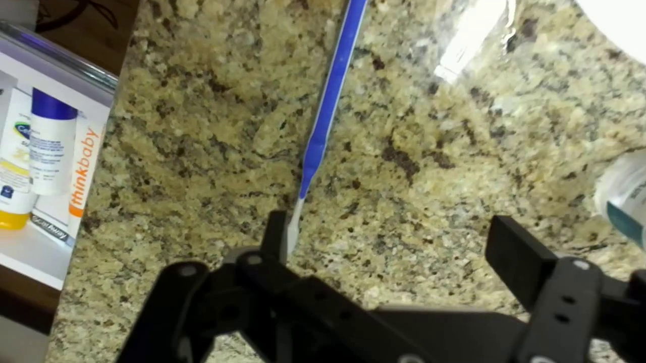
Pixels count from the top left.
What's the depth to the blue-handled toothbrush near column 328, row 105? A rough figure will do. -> Roughly 24 centimetres.
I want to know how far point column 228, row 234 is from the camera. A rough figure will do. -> Its depth is about 29 centimetres.
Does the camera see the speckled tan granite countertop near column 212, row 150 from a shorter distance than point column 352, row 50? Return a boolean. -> false
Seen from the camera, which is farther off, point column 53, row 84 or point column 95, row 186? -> That would be point column 53, row 84.
